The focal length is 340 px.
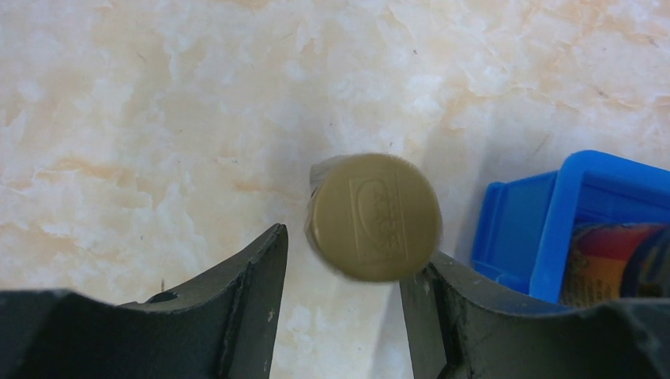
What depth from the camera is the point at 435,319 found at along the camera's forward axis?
89 millimetres

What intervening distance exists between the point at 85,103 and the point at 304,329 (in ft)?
0.680

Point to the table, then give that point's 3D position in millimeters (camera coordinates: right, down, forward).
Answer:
[158,118], at (-121, -47, 226)

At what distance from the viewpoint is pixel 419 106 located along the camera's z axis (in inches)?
9.18

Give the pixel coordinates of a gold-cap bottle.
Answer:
(373, 217)

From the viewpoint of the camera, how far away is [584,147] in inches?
9.25

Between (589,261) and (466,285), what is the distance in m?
0.098

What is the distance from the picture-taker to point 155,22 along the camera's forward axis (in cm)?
23.2

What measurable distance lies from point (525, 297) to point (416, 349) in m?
0.047

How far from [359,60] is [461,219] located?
0.420 feet

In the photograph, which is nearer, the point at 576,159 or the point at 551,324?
the point at 551,324

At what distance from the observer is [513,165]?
9.12 inches

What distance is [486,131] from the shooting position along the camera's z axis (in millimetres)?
233

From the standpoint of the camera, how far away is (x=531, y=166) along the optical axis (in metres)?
0.232

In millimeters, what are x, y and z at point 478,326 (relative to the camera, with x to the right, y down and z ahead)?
(26, 25, 63)

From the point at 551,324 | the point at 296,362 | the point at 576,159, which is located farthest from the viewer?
the point at 296,362

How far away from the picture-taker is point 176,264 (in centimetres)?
21.7

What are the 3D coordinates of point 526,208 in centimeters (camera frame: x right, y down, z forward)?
(9.7, 1.0, 17.7)

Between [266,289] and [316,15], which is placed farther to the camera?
[316,15]
